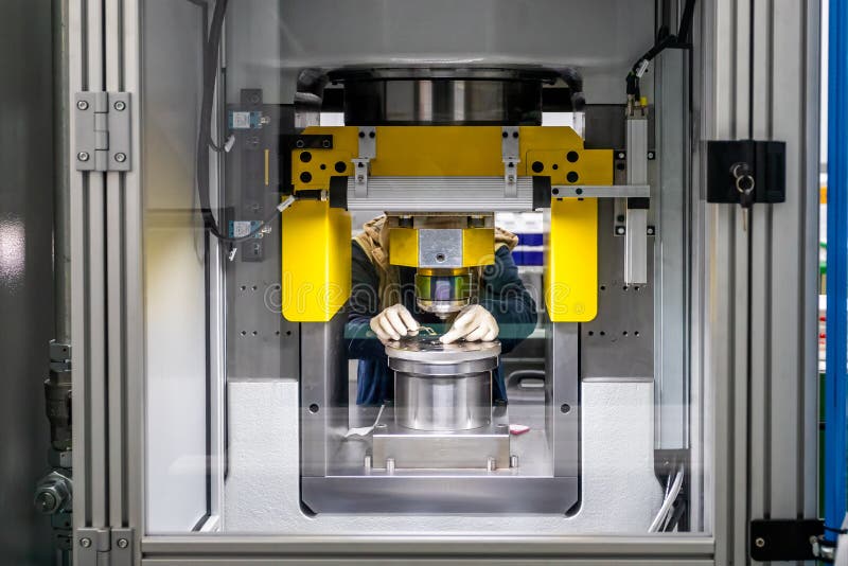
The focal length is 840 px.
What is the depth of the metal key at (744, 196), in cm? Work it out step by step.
Opposite edges: (733, 163), (749, 229)
Physical size ≈ 10.5 cm
Size in pixels = √((749 - 733)² + (229 - 163)²) = 68 px
Depth = focal length · physical size / size in pixels = 840 · 10.5 / 68 = 129.7 cm
